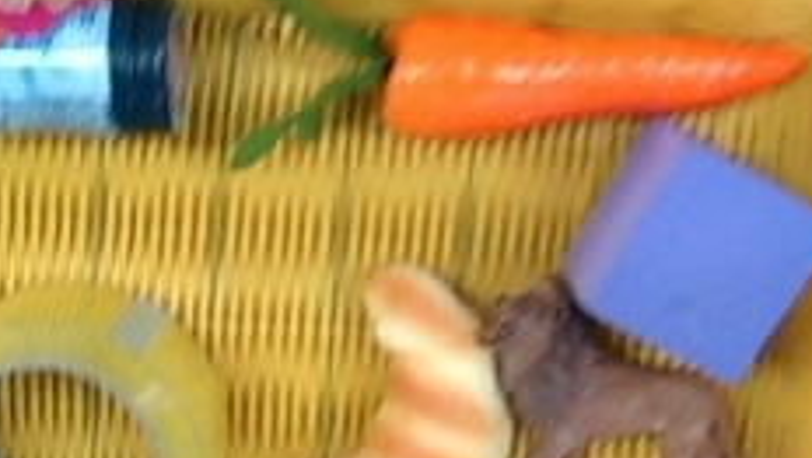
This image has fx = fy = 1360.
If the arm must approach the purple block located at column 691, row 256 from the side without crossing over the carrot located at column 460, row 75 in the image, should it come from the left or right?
right
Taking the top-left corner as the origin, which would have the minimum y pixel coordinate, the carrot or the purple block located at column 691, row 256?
the carrot
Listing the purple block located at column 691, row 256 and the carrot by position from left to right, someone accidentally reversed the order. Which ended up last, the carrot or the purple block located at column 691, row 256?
the carrot
